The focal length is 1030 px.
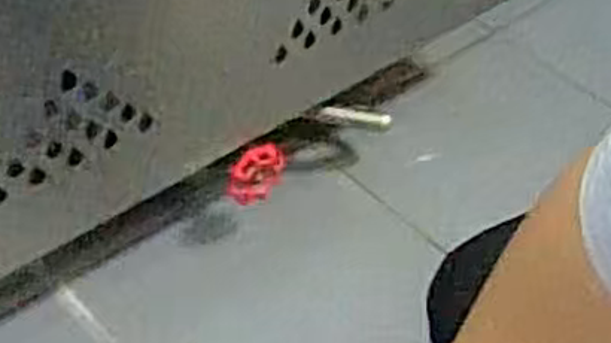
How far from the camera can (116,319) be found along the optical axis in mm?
854

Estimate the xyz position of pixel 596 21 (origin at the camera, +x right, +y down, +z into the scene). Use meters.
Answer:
(0.319, -0.164, 1.155)

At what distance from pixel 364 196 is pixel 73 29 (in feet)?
1.385

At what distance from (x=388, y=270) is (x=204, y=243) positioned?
0.562 feet

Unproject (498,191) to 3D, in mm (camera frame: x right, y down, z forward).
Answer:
(183, 19, 990)

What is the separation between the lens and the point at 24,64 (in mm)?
614

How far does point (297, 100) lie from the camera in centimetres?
82.9

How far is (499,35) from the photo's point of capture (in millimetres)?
1135

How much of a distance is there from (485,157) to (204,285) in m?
0.314

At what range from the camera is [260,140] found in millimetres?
829

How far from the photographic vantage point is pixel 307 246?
940 mm

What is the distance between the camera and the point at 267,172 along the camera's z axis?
0.839 meters

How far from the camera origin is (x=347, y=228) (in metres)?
0.959

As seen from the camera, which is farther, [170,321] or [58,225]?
[170,321]

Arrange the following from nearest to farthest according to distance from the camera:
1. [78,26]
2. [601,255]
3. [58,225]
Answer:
[601,255], [78,26], [58,225]

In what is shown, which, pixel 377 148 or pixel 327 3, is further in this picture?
pixel 377 148

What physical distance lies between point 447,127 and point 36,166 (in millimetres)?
497

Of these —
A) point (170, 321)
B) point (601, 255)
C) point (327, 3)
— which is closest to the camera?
point (601, 255)

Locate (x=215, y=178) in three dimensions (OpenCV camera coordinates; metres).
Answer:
(-0.072, 0.005, 0.816)

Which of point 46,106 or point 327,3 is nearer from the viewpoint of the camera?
point 46,106

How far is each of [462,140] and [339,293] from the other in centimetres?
21.6

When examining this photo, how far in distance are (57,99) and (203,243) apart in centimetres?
29.5

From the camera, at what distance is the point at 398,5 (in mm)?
857
